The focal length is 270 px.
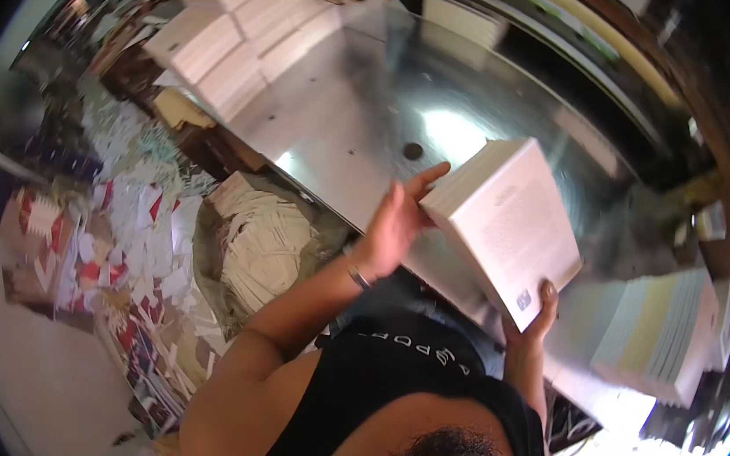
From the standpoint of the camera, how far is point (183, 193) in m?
1.276

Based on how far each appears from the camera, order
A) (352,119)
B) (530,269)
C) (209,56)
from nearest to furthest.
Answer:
(530,269) < (209,56) < (352,119)

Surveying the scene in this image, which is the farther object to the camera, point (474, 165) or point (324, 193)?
point (324, 193)

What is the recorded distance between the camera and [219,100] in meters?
0.472

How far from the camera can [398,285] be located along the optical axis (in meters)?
0.556

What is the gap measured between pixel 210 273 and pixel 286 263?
0.750 ft

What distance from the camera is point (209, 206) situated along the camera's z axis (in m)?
0.789

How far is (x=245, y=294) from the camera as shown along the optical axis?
70.8 centimetres

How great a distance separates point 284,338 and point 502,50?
2.982 ft

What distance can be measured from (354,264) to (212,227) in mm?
662

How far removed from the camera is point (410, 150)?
506 millimetres

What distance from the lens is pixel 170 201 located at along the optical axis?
1.273m

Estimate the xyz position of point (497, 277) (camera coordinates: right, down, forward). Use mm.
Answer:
(152, 55, 284)

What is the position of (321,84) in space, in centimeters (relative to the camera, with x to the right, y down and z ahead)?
(-12.0, -40.1, 67.6)

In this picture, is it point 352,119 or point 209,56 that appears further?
point 352,119

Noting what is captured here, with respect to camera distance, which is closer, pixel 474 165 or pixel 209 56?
pixel 474 165

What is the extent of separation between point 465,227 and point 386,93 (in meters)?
0.686

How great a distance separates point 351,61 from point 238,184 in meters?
0.544

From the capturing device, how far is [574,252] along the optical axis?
29.5 centimetres

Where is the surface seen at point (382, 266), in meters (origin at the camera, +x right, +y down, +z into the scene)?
(0.022, 0.048, 0.341)

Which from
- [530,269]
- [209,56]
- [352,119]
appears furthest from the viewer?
[352,119]

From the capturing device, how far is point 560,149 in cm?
48.9

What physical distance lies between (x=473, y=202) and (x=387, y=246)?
114mm
